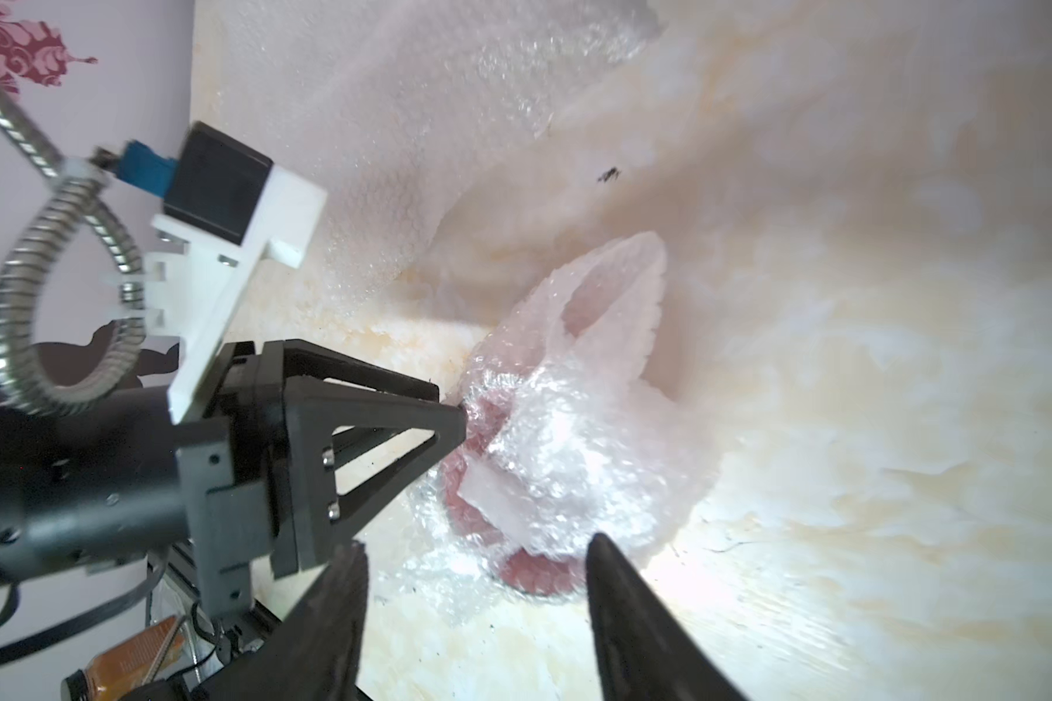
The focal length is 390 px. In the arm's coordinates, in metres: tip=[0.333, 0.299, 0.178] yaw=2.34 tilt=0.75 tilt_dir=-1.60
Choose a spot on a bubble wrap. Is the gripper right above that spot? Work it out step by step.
Bubble wrap: pixel (387, 96)
Going straight down, the gripper lands at: (577, 486)
Offset right in the image ~ -0.183 m
Offset up in the image ~ 0.245 m
Image right, in the arm's axes = (cos(yaw), sin(yaw)) = (cos(2.34), sin(2.34)) = (-0.696, 0.718)
Image up, in the arm's axes = (-sin(yaw), cos(yaw)) = (-0.718, -0.696)
Move = offset right * image right + offset up * image up = -0.183 * (-0.696, 0.718) + 0.245 * (-0.718, -0.696) = (-0.049, -0.302) m
Goal = tip + move = (0.333, 0.299) + (-0.049, -0.302) = (0.284, -0.003) m
Distance to move = sqrt((-0.049)**2 + (-0.302)**2) = 0.306 m
Lined up (within 0.02 m)? 0.306 >= 0.02, so no
